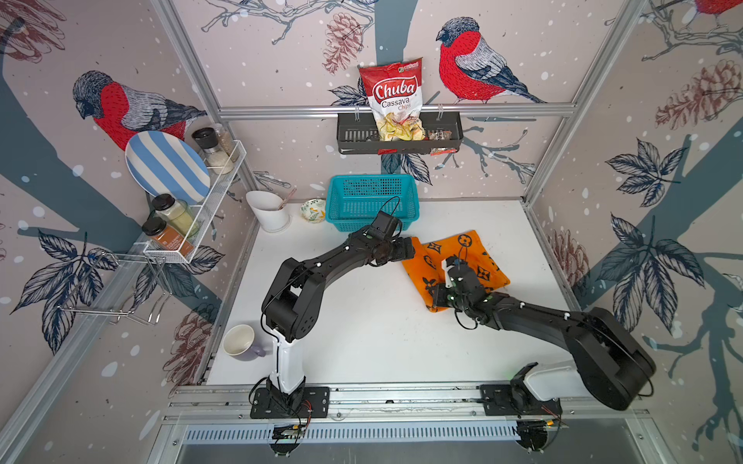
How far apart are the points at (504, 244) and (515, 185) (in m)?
0.310
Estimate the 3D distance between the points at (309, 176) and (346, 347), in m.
0.695
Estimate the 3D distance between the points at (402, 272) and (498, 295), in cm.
37.2
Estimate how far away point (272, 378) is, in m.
0.633
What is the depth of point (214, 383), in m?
0.795
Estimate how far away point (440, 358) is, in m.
0.827
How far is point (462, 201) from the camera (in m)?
1.254
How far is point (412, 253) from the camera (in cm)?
84.7
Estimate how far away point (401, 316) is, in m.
0.907
